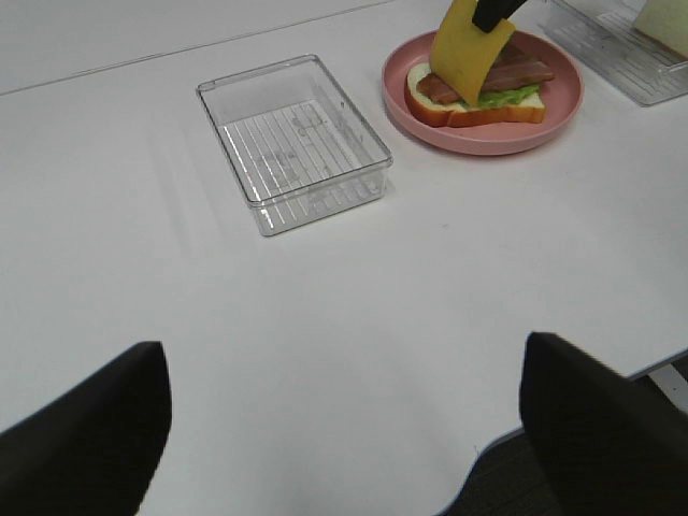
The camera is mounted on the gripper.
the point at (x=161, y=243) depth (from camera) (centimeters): 46.7
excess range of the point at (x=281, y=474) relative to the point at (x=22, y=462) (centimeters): 26.5
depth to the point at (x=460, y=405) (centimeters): 36.3
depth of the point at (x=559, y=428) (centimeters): 10.3
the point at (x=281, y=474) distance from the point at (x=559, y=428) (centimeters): 27.2
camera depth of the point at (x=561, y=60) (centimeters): 58.0
